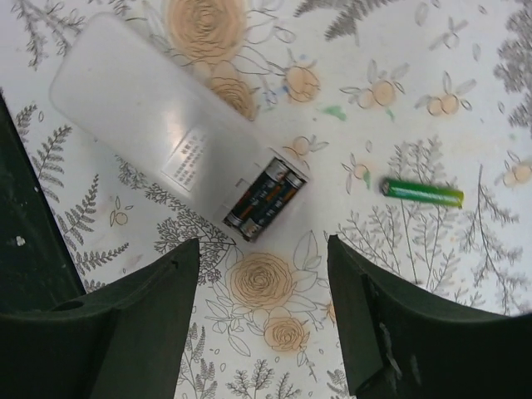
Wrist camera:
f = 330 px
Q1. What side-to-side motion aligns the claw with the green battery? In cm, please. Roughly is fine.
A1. right 7 centimeters

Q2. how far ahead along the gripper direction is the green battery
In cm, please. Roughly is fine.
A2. 4 centimeters

